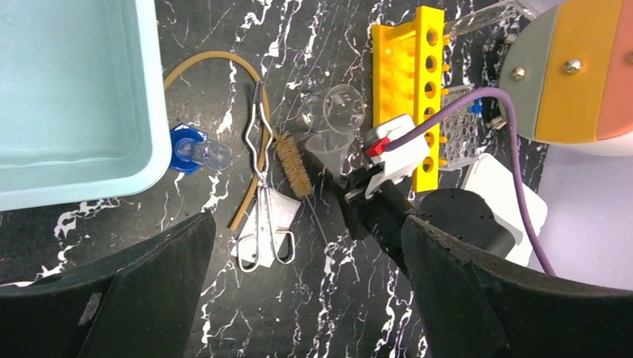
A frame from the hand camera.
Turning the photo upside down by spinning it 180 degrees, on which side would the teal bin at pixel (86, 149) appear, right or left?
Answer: right
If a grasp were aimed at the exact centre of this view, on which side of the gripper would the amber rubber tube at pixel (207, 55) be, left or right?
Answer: left
